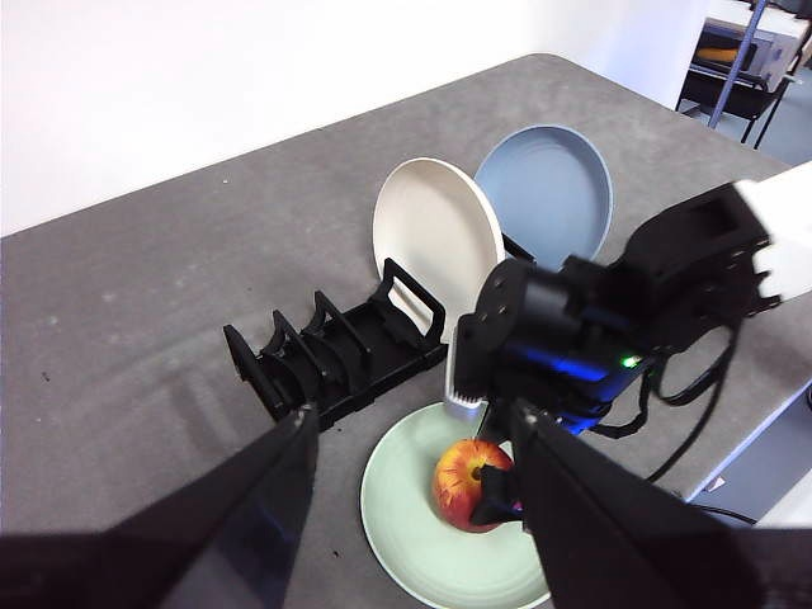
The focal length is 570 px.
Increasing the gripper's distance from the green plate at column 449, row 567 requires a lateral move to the left.
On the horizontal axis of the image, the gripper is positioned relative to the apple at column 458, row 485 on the left.
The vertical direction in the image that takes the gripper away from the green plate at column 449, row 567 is up.
